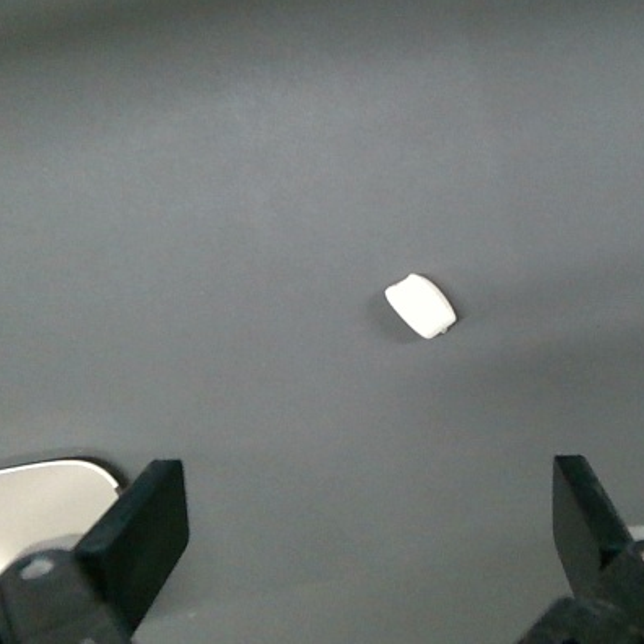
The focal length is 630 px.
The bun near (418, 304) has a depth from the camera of twenty-two inches.
